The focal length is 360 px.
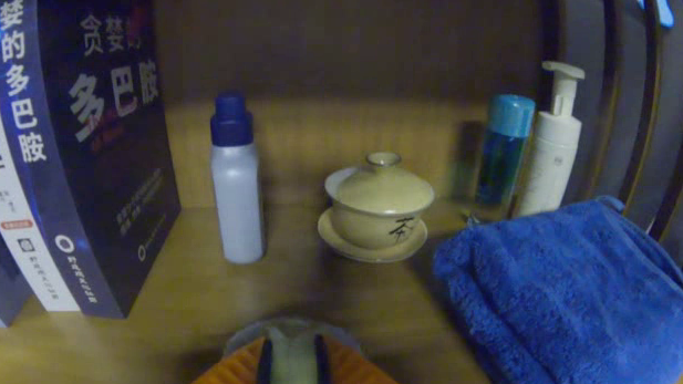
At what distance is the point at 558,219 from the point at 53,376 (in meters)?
0.351

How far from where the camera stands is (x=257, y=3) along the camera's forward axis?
26.6 centimetres

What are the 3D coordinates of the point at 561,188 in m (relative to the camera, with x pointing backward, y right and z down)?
(-0.304, 0.214, -0.007)

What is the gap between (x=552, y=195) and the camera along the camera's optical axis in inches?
12.05

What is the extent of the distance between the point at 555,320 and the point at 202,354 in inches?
7.50

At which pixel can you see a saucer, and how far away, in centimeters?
[349, 249], 26.8 centimeters

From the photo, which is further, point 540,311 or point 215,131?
point 215,131

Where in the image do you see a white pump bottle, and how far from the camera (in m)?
(556, 145), 0.290 m

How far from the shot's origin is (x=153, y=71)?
249 millimetres

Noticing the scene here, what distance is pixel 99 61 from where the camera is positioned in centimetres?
16.4

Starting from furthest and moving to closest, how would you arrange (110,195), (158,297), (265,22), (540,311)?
(265,22) → (158,297) → (110,195) → (540,311)

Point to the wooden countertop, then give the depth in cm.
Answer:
(78, 372), 14.2 cm

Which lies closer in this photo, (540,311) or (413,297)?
(540,311)

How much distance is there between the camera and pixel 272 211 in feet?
1.114

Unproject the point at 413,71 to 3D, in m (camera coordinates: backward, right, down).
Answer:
(-0.324, 0.071, -0.131)

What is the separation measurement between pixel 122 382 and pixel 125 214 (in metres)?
0.123

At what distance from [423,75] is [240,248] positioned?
24.4 cm

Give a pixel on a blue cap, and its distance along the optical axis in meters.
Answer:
(231, 124), 0.217 meters

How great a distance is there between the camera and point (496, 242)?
0.194 meters

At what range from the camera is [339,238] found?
27.9 cm

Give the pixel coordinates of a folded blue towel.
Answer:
[566,317]

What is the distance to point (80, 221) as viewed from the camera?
15.3 centimetres

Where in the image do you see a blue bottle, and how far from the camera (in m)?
(503, 148), 0.291 m
